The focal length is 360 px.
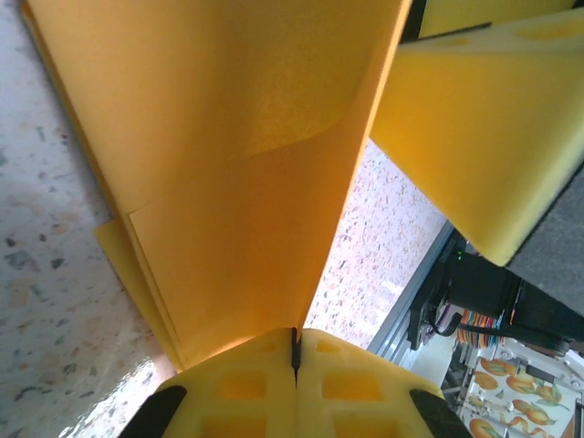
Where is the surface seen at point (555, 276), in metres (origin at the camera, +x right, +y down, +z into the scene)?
(0.045, 0.010, 0.060)

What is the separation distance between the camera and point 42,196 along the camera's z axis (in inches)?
2.43

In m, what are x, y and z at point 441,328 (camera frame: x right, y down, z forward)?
(0.163, 0.121, 0.386)

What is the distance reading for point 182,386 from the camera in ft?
0.206

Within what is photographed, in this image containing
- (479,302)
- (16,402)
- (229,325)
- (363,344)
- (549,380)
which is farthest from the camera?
(549,380)

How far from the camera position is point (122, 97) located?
0.064 metres

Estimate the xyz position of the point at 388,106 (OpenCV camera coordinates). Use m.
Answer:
(0.018, -0.021, 0.066)

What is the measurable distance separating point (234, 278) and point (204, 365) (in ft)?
0.102

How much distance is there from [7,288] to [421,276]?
0.330 m

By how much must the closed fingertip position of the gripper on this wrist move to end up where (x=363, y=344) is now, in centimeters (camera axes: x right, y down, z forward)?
(4.8, 5.2, 14.9)

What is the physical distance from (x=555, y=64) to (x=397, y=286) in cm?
24.9

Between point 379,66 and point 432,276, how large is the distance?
0.341 m

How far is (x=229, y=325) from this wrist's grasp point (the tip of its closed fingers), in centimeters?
2.3

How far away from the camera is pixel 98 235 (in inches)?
2.81

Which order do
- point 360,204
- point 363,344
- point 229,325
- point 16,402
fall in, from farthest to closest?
point 363,344, point 360,204, point 229,325, point 16,402

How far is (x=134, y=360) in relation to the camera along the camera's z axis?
8.7 centimetres

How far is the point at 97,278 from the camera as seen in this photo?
0.074m

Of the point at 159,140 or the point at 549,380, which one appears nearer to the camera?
the point at 159,140

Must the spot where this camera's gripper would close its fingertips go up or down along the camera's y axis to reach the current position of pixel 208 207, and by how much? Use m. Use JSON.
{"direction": "up", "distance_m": 0.037}

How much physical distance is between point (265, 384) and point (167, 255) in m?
0.037

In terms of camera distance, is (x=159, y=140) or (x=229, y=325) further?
(x=229, y=325)

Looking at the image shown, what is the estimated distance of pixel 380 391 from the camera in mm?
64

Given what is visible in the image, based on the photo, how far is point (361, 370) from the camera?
0.226 ft

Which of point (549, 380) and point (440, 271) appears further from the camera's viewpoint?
point (549, 380)

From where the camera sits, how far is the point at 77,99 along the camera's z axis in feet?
0.197

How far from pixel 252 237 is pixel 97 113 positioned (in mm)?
46

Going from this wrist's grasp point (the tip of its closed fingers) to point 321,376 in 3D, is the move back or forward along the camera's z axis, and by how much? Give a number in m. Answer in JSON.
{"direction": "back", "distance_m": 0.026}
